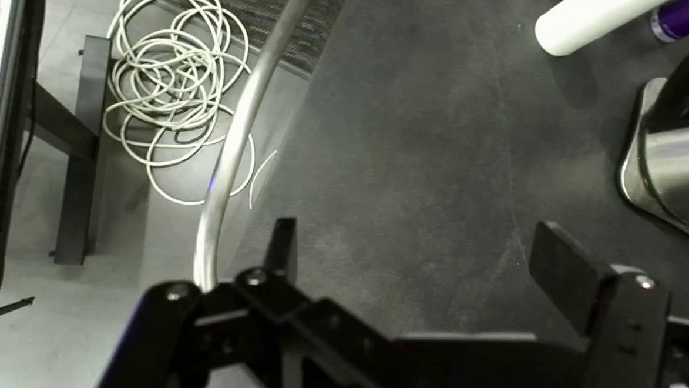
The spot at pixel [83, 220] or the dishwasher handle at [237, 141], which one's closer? the dishwasher handle at [237, 141]
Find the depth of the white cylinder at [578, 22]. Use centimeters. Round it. 45 cm
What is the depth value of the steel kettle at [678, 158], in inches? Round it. 18 in
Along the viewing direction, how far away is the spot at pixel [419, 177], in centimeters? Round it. 43 cm
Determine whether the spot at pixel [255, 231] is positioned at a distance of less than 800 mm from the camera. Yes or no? yes
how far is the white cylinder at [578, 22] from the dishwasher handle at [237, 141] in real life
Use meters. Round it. 0.38 m
